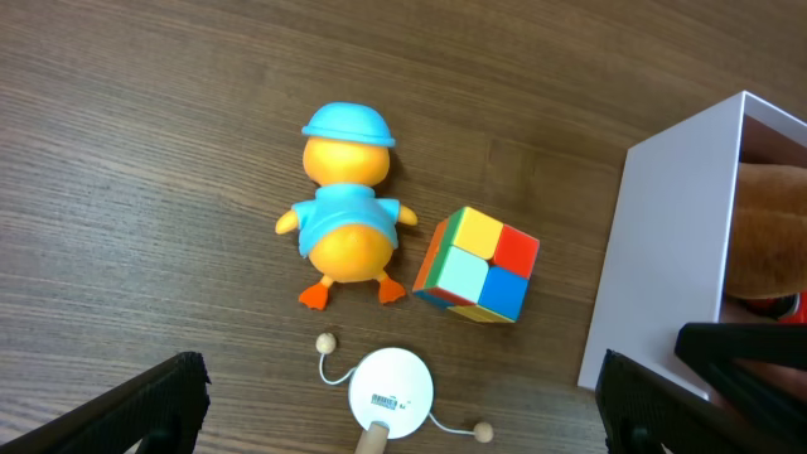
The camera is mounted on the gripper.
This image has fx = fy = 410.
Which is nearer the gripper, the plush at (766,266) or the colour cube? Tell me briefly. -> The colour cube.
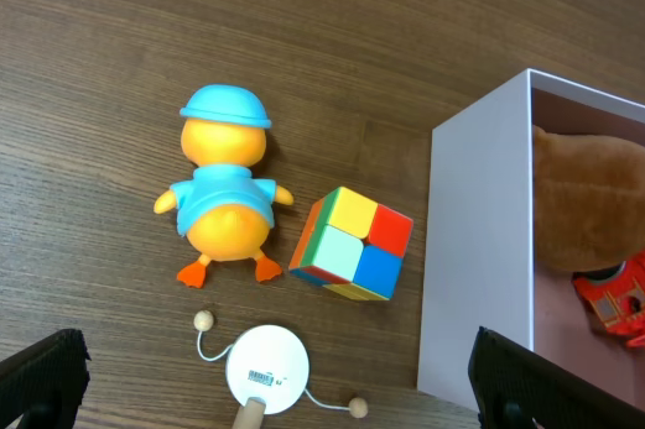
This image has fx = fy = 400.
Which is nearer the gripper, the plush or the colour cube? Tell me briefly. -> The colour cube.
